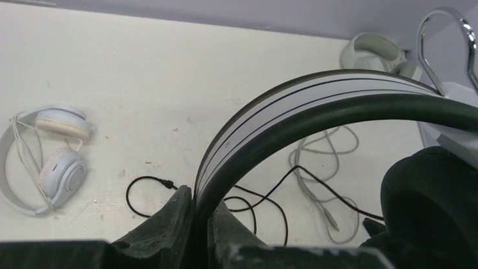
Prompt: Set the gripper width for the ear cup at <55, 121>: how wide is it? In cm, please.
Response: 3.9 centimeters

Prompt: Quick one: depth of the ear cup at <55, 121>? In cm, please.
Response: 48.3 centimeters

